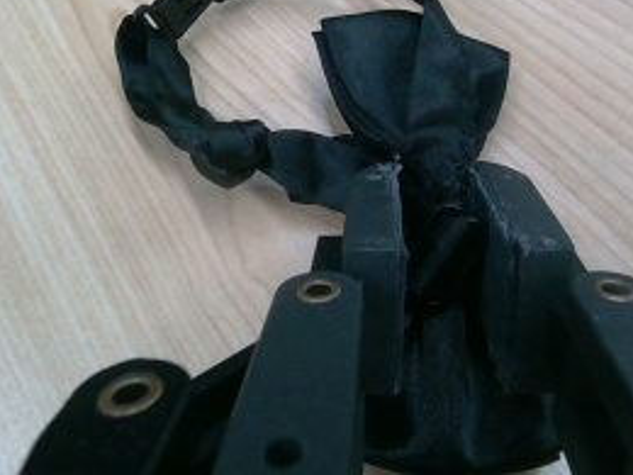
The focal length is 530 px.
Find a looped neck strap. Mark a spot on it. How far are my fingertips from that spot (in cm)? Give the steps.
Where the fingertips would meet: pixel (435, 213), depth ≈ 11.2 cm
Looped neck strap: pixel (415, 76), depth ≈ 10.9 cm
Ahead = object depth - fingertip depth = 10.9 - 11.2 = -0.3 cm
Right of the fingertips ≈ -0.4 cm
Down from the fingertips ≈ -2.8 cm
Total distance = sqrt(ahead^2 + right^2 + down^2) = sqrt((-0.3)^2 + (-0.4)^2 + (-2.8)^2) = 2.8 cm
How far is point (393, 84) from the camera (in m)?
0.111
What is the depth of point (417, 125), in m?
0.103
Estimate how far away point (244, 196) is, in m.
0.102
